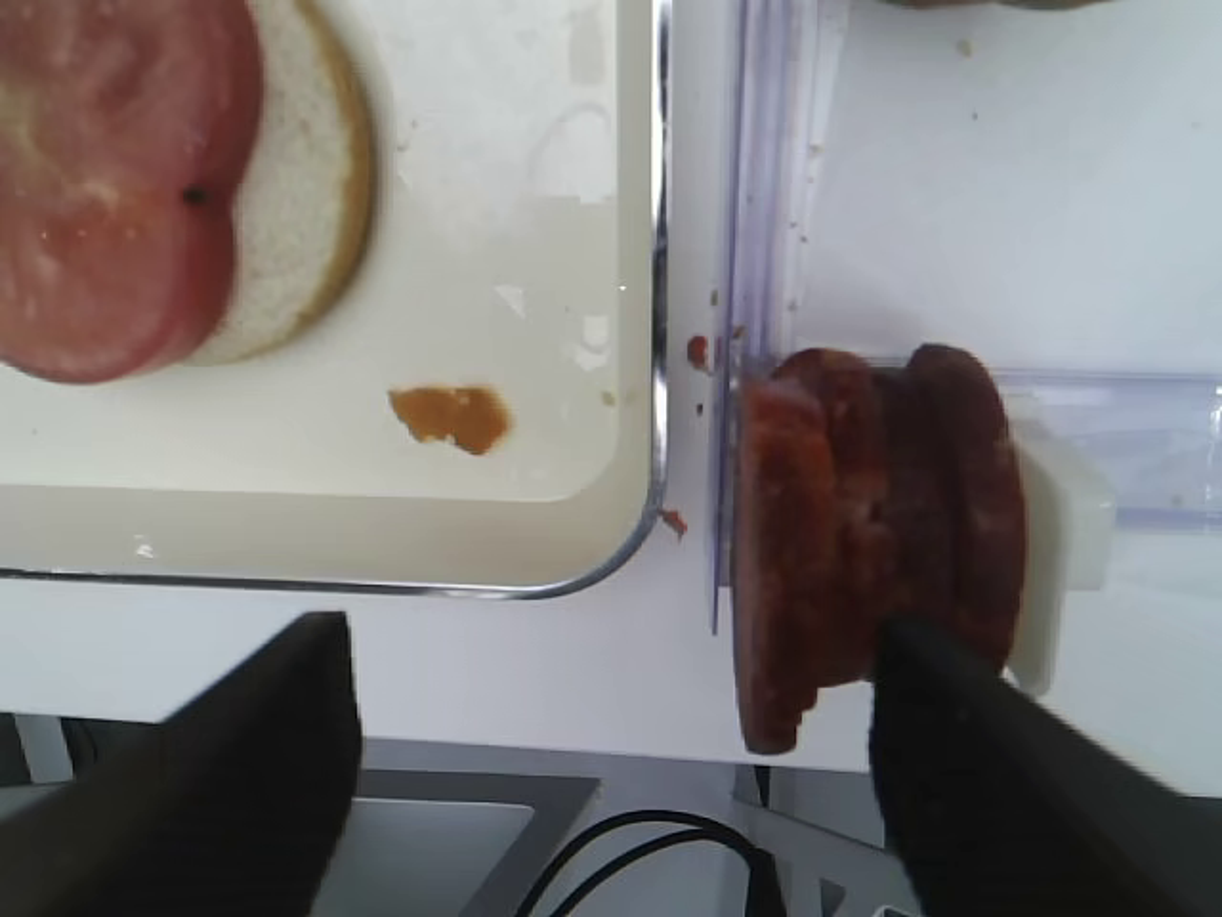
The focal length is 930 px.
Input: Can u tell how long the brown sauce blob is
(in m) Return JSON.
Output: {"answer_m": 0.024}
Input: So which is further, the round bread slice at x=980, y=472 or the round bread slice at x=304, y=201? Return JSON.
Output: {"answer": "round bread slice at x=304, y=201"}
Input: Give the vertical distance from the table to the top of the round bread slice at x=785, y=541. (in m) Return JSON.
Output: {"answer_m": 0.074}
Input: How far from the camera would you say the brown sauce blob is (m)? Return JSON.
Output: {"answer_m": 0.203}
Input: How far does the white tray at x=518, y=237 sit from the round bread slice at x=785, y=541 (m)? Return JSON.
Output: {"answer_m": 0.088}
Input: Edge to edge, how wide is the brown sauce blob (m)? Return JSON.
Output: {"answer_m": 0.012}
